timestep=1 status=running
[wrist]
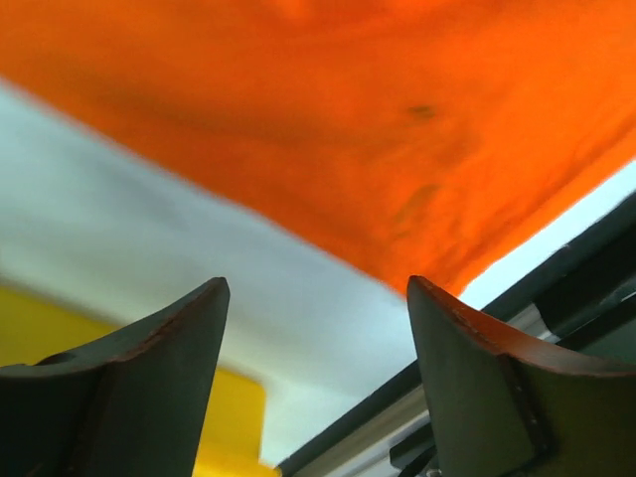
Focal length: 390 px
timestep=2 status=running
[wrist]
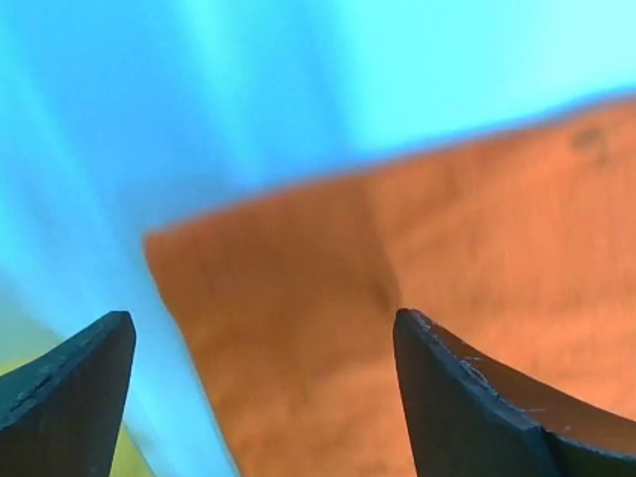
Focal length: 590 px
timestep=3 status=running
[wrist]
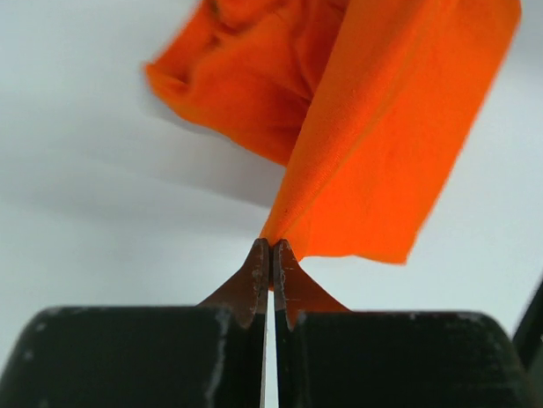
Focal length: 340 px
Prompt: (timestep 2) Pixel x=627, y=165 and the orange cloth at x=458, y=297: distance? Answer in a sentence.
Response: It comes to 4.9 cm.

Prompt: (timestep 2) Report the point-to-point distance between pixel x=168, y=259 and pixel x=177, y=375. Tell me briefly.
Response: roughly 4.1 cm

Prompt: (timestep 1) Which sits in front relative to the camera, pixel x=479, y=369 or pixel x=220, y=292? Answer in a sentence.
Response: That's pixel x=479, y=369.

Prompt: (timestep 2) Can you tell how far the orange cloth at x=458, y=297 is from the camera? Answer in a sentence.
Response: That's 15.6 cm.

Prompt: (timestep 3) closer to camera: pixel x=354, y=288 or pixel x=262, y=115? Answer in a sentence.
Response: Pixel x=262, y=115 is closer.

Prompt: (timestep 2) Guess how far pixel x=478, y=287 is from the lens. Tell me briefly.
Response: Depth: 15.4 cm.

